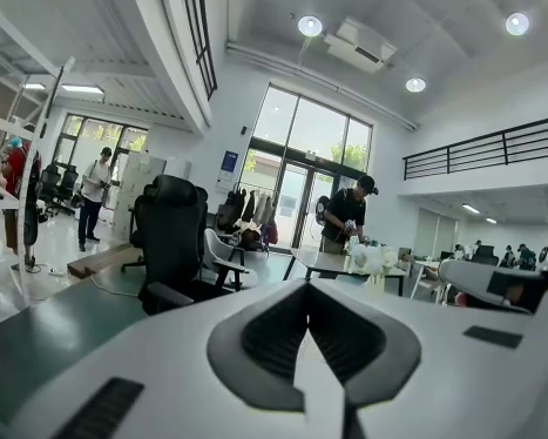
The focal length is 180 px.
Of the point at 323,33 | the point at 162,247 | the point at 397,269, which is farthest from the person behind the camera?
the point at 323,33

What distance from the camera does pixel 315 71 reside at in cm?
366.4

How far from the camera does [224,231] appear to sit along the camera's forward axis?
3812 mm

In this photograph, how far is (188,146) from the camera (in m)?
3.695

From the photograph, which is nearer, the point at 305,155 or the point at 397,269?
the point at 397,269

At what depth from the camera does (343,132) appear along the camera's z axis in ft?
14.835

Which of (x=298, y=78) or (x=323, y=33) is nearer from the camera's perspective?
(x=323, y=33)

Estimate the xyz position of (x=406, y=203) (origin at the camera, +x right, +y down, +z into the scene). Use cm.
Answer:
(416.3, -38.9, 465.2)

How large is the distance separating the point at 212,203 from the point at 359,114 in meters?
4.750

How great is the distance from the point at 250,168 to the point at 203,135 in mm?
1332

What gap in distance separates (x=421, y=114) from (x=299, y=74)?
4.056 metres

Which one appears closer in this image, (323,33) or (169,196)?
(169,196)

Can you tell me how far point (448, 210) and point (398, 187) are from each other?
2.659 metres

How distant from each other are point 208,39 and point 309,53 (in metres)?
2.938

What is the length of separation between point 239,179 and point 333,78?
149.35 inches

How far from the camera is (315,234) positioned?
15.033 ft

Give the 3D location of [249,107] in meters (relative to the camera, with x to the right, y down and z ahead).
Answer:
(-0.684, -2.726, 3.854)

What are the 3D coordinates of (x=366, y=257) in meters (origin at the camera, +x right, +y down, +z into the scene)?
(0.297, 0.133, 0.532)

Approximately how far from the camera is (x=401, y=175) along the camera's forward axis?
4545mm

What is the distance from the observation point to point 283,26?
2.935m

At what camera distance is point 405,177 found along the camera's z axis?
448.7cm

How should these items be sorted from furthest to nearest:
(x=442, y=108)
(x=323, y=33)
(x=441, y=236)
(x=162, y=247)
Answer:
(x=441, y=236) > (x=442, y=108) > (x=323, y=33) > (x=162, y=247)

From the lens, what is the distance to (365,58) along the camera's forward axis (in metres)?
2.775
